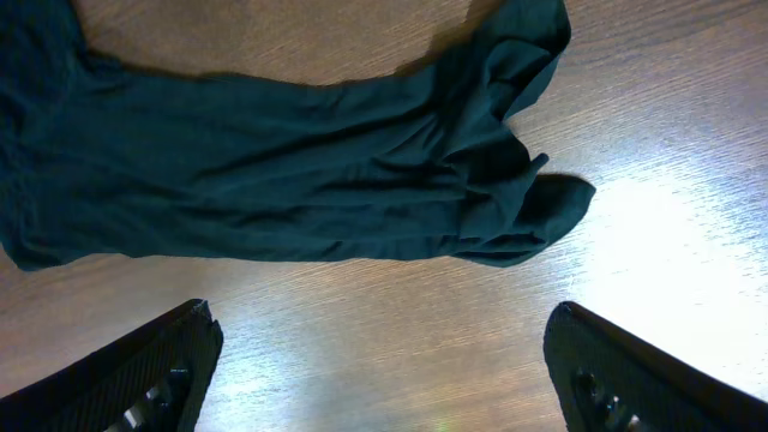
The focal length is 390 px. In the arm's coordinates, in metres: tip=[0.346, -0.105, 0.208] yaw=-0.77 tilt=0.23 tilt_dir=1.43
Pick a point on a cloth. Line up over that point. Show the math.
Cloth: pixel (222, 166)
Going straight down, the gripper lands at: (419, 194)
Offset right in the picture ≈ -0.164 m
Offset up in the picture ≈ 0.017 m
Picture right, in the arm's axes = (cos(yaw), sin(yaw)) = (cos(-0.77), sin(-0.77)) = (0.718, -0.696)
Picture up, in the arm's axes = (-sin(yaw), cos(yaw)) = (0.696, 0.718)
Move = offset right · picture right + offset up · picture up = -0.164 · (0.718, -0.696) + 0.017 · (0.696, 0.718) = (-0.106, 0.126) m
New position = tip + move = (0.346, -0.105) + (-0.106, 0.126) = (0.240, 0.021) m
Distance to move = √((-0.106)² + 0.126²) = 0.165 m
Already lined up (within 0.02 m)? 0.165 ≥ 0.02, so no
